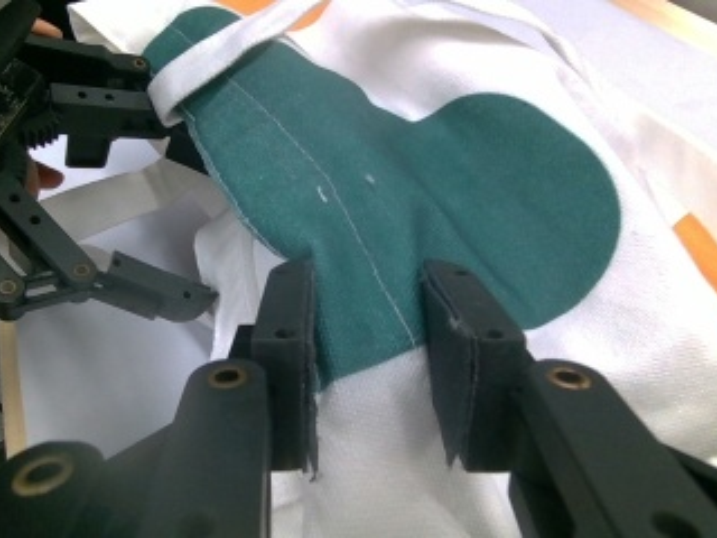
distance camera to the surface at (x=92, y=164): 8.6 inches.
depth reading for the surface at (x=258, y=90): 7.3 inches.
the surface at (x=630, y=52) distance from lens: 15.1 inches.
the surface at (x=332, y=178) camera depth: 6.2 inches.
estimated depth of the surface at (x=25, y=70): 6.6 inches.
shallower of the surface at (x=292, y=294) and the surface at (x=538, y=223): The surface at (x=292, y=294).
